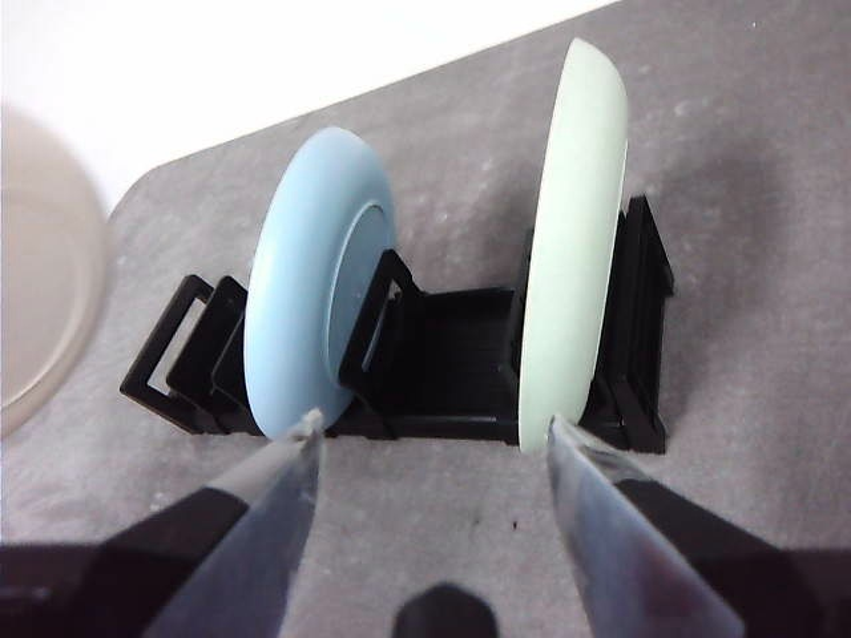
**Question:** Which way should I jog the tool to line it up with the blue plate at (311, 311), left or right?
**Answer:** In this image, the blue plate at (311, 311) sits on the gripper's left.

**Question:** Does aligning the hand with the green plate at (572, 239) involve moving right?
**Answer:** yes

**Question:** What is the vertical displacement of the green plate at (572, 239) from the gripper axis in the gripper's own frame? Answer in millimeters.
**Answer:** Relative to where the jaws point in the wrist view, the green plate at (572, 239) is 21 millimeters up.

**Question:** How far ahead along the tool axis is the green plate at (572, 239) from the TCP? Answer in millimeters.
**Answer:** Along where the gripper points, the separation between its tips and the green plate at (572, 239) is 95 millimeters.

**Question:** Is the blue plate at (311, 311) beyond where the jaws end up after a 300 millimeters advance along their pointing direction?
**Answer:** no

